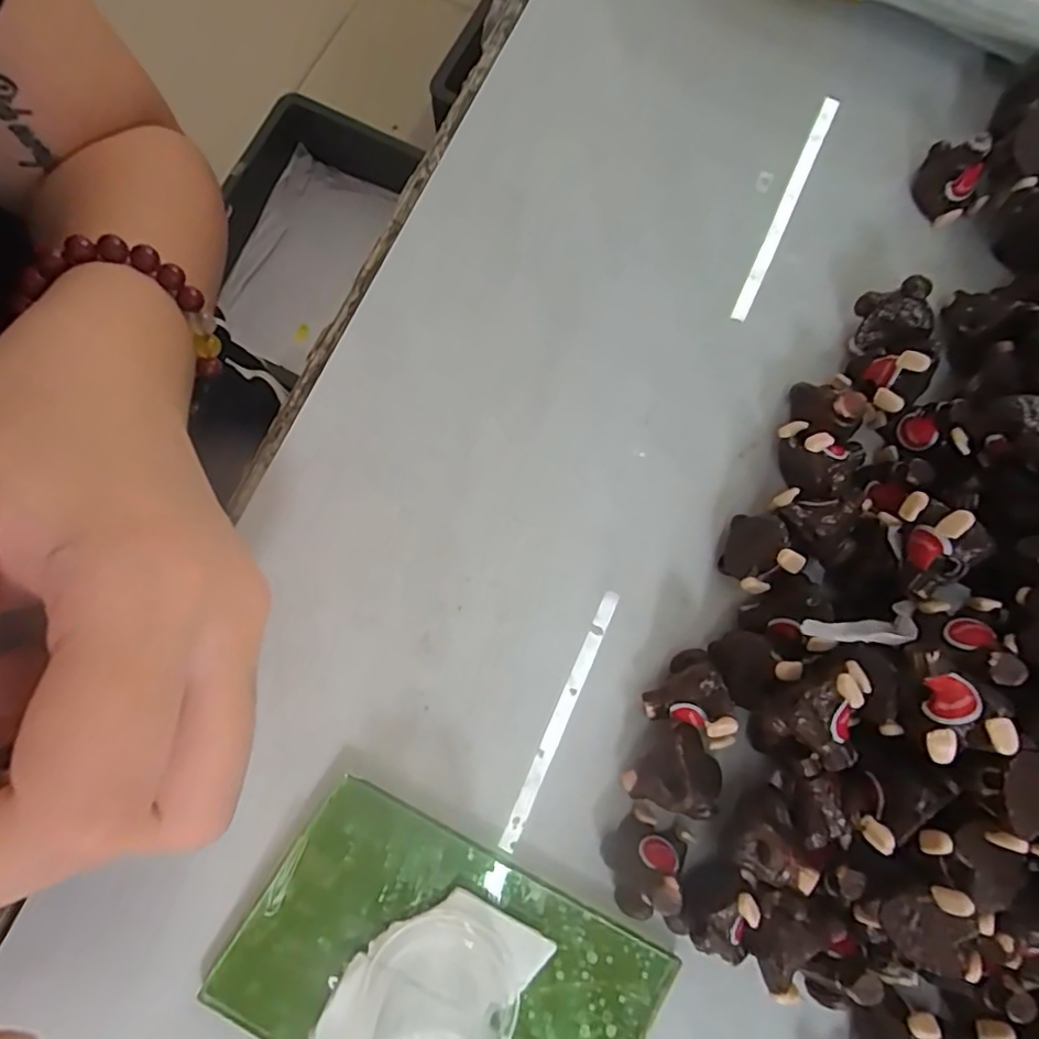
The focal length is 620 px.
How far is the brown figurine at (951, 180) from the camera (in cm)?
19.6
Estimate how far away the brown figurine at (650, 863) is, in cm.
16.0
